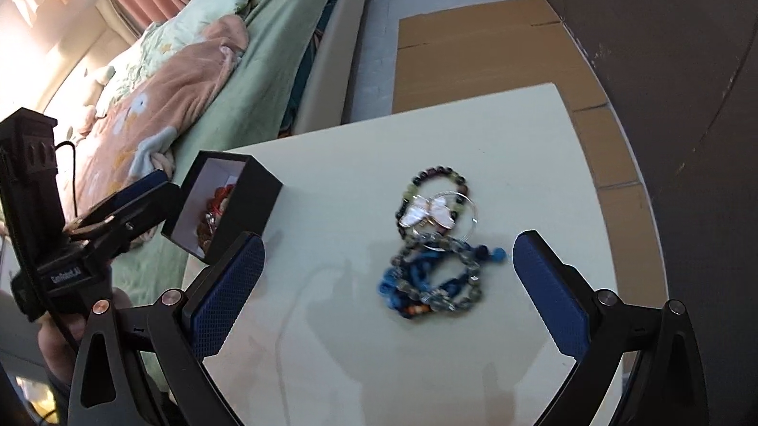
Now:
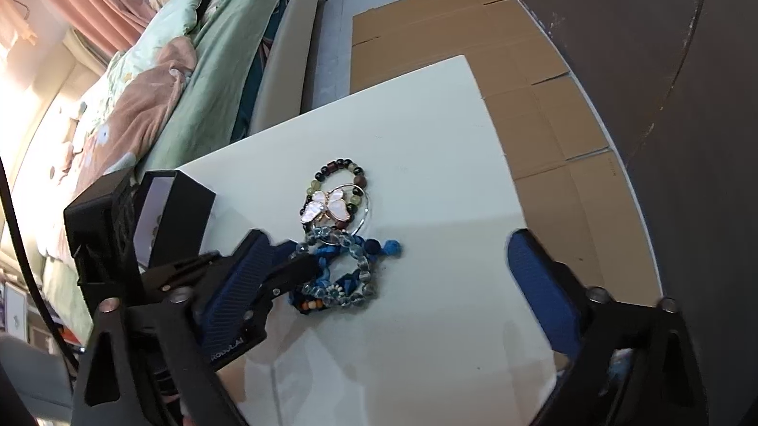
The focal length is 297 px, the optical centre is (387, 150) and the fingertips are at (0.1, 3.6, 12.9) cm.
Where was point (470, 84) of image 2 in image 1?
[563, 113]
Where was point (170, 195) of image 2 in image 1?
[239, 180]
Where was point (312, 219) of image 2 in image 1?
[414, 224]
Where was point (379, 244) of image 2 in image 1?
[487, 251]
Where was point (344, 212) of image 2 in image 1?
[448, 219]
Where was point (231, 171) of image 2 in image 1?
[301, 163]
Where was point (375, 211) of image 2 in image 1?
[479, 219]
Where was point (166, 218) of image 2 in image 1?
[232, 204]
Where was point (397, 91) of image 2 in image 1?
[490, 110]
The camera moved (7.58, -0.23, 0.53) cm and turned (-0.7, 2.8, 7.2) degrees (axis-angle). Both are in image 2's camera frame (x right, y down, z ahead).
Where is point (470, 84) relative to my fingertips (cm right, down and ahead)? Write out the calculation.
Same point in image 1: (563, 113)
Lens distortion: too large to triangulate
Depth: about 24.0 cm
Right of the camera: about 7.0 cm
Down from the camera: about -5.6 cm
From the fingertips = (right, down, depth) - fingertips = (7.0, -5.6, 24.0) - (0.1, 3.6, 12.9) = (6.9, -9.2, 11.1) cm
Would the fingertips close on that exact spot? no
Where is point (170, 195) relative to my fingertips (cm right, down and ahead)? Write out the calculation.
Same point in image 1: (239, 180)
Lens distortion: too large to triangulate
Depth: about 24.2 cm
Right of the camera: about -22.3 cm
Down from the camera: about 4.6 cm
From the fingertips = (right, down, depth) - fingertips = (-22.3, 4.6, 24.2) - (0.1, 3.6, 12.9) = (-22.4, 1.0, 11.3) cm
Would the fingertips close on that exact spot? no
